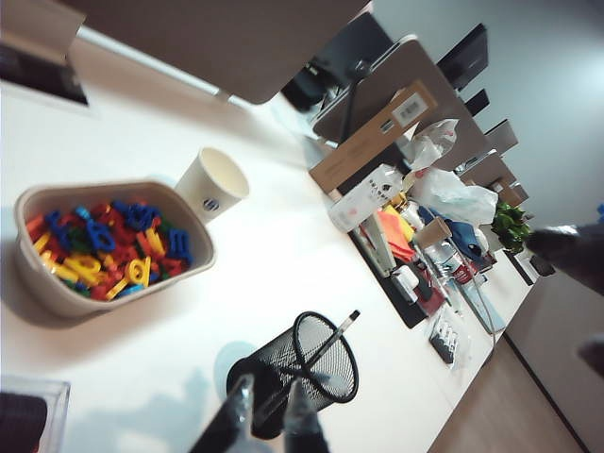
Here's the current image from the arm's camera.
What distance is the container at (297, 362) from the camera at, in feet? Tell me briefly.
Looks like 1.3 ft.

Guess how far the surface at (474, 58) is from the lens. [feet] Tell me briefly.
It's 5.1 ft away.

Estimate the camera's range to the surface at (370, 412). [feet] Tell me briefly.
The depth is 1.9 ft.

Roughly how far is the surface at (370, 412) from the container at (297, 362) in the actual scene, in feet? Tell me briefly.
Roughly 0.8 ft.

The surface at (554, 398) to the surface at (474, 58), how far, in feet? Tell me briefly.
approx 13.9 ft

